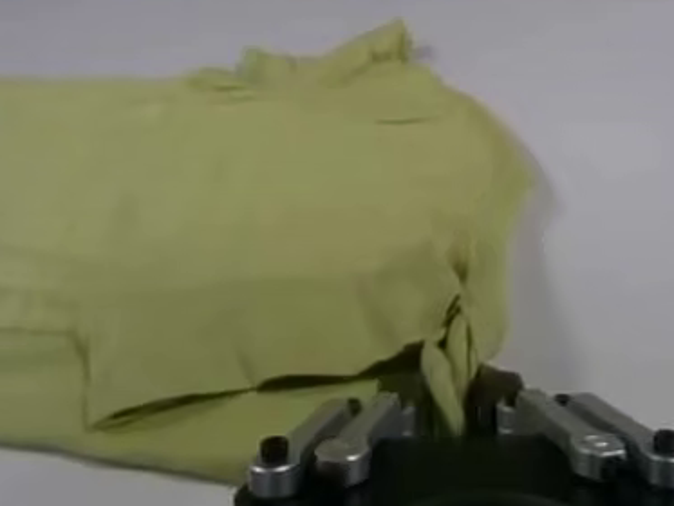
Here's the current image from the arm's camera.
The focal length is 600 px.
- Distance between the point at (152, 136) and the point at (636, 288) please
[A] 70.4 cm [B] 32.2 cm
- B
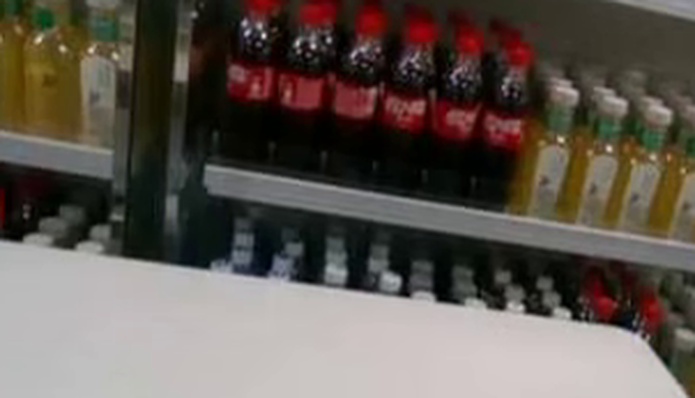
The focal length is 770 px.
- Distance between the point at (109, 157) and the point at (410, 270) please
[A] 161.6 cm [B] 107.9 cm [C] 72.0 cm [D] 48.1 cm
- D
